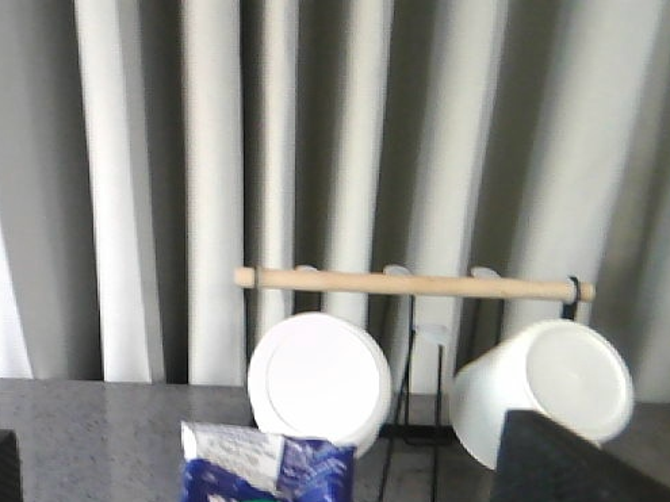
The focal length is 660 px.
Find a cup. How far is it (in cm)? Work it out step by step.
Pixel: (561, 371)
Endpoints: (450, 411), (626, 369)
Size in pixels = √((626 - 450)² + (411 - 369)²) = 181 px
Physical size ≈ 11.5 cm
Distance from the camera = focal length · physical size / size in pixels = 660 · 11.5 / 181 = 41.9 cm
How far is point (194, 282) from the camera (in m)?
0.596
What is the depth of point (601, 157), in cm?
55.8
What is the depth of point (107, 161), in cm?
54.7
